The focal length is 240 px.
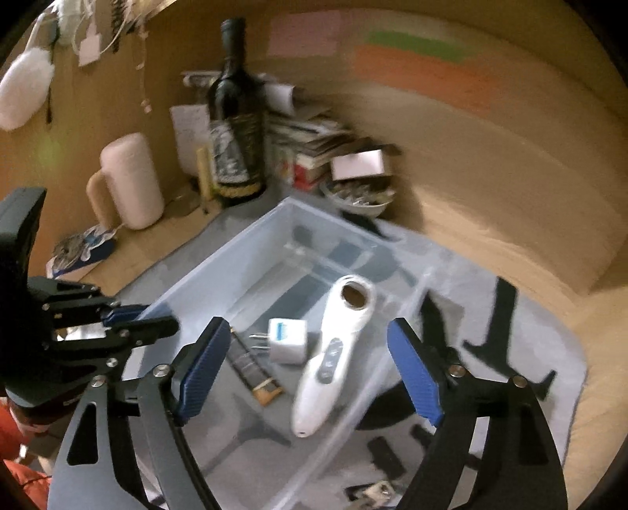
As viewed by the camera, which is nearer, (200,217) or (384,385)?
(384,385)

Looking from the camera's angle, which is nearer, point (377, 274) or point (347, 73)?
point (377, 274)

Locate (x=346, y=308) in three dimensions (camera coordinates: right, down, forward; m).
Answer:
(0.034, 0.041, 0.205)

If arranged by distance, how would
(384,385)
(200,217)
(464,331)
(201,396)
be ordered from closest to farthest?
(201,396) < (384,385) < (464,331) < (200,217)

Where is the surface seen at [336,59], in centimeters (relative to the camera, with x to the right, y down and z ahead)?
(4.6, -31.7, 28.5)

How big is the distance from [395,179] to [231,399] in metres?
0.374

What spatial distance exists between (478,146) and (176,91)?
490 millimetres

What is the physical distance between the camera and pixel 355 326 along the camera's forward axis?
7.91 inches

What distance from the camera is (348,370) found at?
0.660 feet

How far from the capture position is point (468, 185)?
28.8cm

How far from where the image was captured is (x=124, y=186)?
0.275 metres

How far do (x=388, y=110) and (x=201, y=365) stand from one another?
37.9 centimetres

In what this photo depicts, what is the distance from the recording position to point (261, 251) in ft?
0.815

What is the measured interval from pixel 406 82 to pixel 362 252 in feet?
0.854

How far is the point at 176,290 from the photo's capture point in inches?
6.56

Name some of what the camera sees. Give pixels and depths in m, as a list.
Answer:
- dark tube (253, 367): 0.189 m
- white plug adapter (286, 339): 0.180 m

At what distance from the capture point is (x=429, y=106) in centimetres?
25.7

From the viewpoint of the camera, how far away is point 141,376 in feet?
0.578
